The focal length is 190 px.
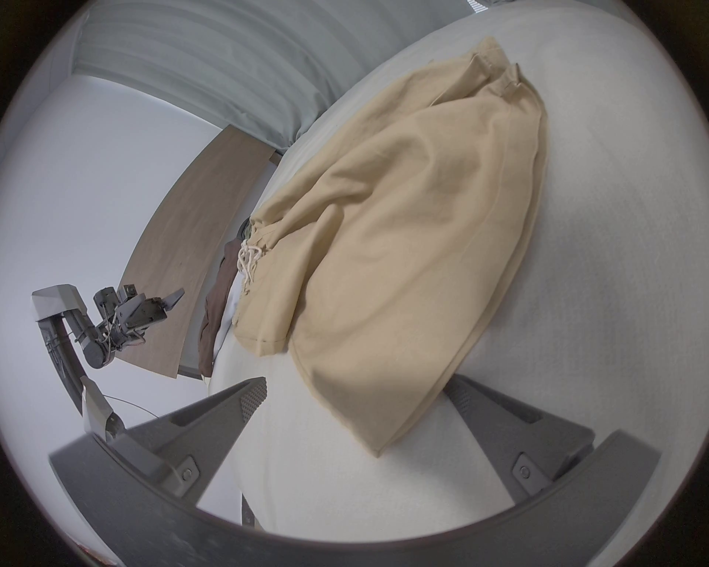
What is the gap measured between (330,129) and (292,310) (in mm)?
523

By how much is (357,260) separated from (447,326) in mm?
79

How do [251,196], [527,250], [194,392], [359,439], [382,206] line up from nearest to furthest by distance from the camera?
[527,250] < [359,439] < [382,206] < [194,392] < [251,196]

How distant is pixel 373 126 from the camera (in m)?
0.127

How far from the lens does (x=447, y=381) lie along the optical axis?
71mm

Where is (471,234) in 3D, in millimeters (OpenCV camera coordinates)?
(58, -24, 83)

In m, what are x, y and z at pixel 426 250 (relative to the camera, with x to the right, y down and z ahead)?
(0.040, -0.019, 0.101)

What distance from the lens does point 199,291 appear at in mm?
750

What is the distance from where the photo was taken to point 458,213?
0.092 m

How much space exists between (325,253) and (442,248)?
11.2 centimetres

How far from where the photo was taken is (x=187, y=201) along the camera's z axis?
752 millimetres

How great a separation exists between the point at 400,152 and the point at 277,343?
19.1cm

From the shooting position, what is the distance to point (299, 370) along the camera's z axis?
0.140m

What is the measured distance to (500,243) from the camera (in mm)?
70

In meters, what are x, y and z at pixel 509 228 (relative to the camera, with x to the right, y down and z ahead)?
(0.069, -0.025, 0.068)

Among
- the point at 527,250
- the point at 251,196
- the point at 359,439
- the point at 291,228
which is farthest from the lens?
the point at 251,196

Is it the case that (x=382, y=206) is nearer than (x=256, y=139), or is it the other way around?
(x=382, y=206)

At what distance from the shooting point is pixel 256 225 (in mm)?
361

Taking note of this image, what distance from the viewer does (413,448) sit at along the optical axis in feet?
0.219

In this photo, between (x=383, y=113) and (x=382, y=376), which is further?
(x=383, y=113)

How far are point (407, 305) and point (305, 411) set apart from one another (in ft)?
0.360

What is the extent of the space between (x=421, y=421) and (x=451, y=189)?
0.392 feet
